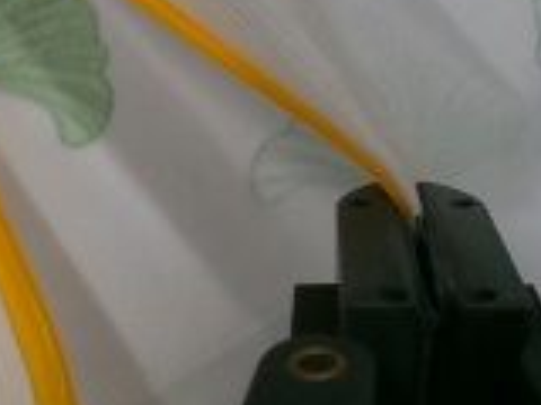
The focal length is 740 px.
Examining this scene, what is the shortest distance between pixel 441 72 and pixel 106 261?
0.081m

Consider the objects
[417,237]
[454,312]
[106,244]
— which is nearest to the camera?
[454,312]

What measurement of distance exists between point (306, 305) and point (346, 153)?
0.215ft

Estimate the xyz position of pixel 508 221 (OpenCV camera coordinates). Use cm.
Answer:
(5.0, 0.4, 15.0)

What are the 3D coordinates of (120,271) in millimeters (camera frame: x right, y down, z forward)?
(-28, 13, 142)

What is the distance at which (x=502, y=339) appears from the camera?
77 mm

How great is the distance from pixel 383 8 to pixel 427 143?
0.106 feet

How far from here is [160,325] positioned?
140 mm

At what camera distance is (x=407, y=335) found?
78 mm

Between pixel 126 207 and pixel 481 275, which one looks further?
pixel 126 207

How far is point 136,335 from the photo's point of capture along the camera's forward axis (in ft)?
0.452

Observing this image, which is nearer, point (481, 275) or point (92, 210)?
point (481, 275)

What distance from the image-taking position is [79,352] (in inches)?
5.28

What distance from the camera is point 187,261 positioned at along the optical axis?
0.481 ft

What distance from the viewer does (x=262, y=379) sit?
0.070 meters

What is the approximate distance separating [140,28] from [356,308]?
9.4 centimetres

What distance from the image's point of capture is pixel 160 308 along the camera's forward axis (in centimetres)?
14.1

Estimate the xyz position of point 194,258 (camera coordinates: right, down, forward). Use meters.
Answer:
(-0.014, 0.011, 0.147)

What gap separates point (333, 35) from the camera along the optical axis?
6.31 inches

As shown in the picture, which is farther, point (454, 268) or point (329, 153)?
point (329, 153)

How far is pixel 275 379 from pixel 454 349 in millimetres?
21

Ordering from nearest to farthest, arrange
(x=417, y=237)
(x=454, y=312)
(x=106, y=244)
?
(x=454, y=312) → (x=417, y=237) → (x=106, y=244)

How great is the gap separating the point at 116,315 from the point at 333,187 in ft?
0.158
